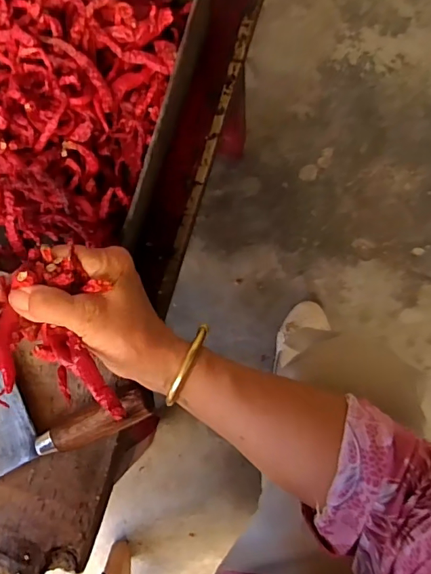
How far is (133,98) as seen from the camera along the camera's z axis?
0.407 m

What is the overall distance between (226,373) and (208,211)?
0.555m

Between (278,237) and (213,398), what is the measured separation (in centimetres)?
55.1

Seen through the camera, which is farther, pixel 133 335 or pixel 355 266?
pixel 355 266

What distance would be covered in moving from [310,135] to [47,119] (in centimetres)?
54.7

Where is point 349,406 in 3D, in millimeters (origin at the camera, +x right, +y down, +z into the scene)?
(89, 82, 316)

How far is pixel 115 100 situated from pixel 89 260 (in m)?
0.168

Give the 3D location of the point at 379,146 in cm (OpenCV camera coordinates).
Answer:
(27.4, -23.2, 83.9)

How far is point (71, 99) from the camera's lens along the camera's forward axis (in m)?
0.381

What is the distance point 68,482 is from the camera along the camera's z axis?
1.200ft

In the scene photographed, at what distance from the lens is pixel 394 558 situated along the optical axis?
0.280 meters

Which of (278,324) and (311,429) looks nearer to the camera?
(311,429)

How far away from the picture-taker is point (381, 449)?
295mm

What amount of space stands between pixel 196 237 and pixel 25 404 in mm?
518

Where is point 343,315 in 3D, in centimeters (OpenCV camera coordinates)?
(20.8, 5.2, 79.1)

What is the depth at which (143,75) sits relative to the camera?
1.337 feet

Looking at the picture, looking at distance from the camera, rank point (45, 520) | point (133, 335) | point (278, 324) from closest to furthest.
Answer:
1. point (133, 335)
2. point (45, 520)
3. point (278, 324)

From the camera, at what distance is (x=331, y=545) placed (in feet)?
1.034

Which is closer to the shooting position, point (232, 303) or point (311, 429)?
point (311, 429)

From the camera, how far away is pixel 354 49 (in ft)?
2.774

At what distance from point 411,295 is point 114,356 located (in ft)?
2.044

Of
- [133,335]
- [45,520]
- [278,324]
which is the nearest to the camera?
[133,335]

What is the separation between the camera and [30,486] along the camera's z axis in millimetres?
368
